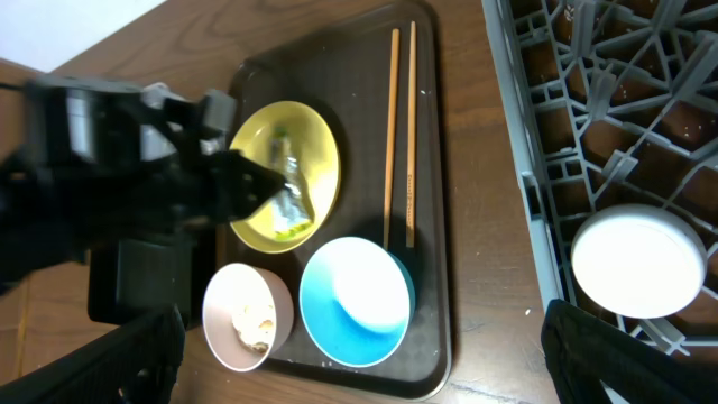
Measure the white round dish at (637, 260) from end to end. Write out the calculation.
Real size ≈ 6.2 cm
Edge pixels: (639, 204), (639, 319)
Apparent size = 319 - 204 = 115 px
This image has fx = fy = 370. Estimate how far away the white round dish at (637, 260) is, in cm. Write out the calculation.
Distance = focal length × real size / apparent size = 370 × 6.2 / 115 = 19.9 cm
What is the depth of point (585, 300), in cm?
27.9
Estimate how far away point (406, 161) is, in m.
0.374
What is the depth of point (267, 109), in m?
0.460
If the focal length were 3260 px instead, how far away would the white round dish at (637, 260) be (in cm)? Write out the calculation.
Distance = focal length × real size / apparent size = 3260 × 6.2 / 115 = 175.8 cm
